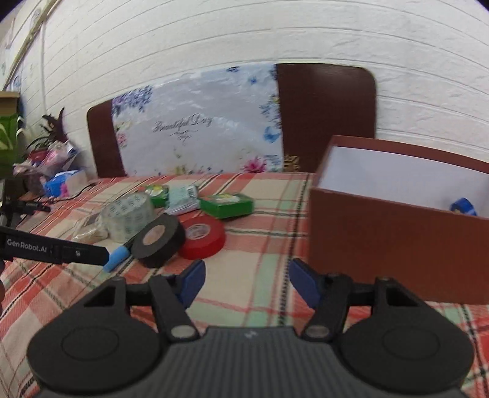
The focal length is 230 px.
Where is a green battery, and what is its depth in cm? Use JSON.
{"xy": [223, 205], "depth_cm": 30.6}
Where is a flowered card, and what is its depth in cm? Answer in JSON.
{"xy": [209, 122], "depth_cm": 46.5}
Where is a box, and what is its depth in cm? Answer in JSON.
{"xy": [409, 180], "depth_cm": 25.3}
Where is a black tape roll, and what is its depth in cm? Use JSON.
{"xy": [160, 239], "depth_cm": 24.4}
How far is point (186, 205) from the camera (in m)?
0.340
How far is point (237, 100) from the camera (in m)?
0.429
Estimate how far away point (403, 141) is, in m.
0.389
